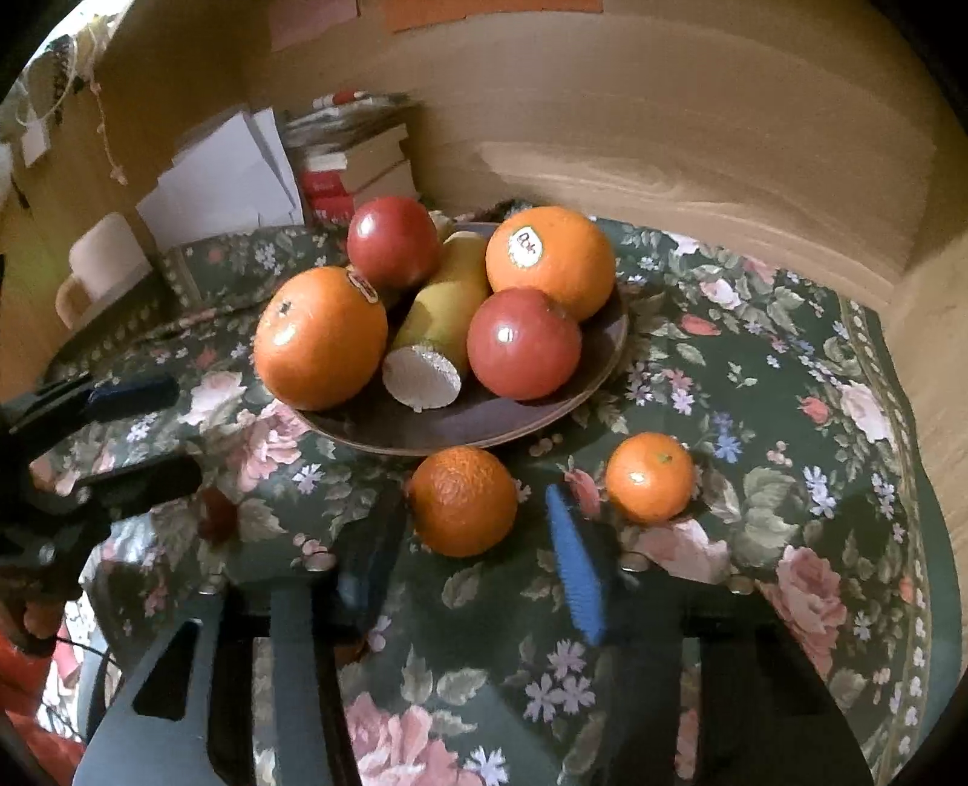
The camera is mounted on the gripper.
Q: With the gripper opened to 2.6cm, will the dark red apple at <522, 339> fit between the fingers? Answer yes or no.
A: No
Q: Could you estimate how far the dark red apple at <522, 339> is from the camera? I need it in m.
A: ~0.135m
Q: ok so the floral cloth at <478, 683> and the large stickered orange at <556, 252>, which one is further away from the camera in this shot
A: The large stickered orange
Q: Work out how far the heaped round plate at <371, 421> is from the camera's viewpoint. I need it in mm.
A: ~161mm
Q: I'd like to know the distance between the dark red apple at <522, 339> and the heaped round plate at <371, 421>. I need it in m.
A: ~0.075m
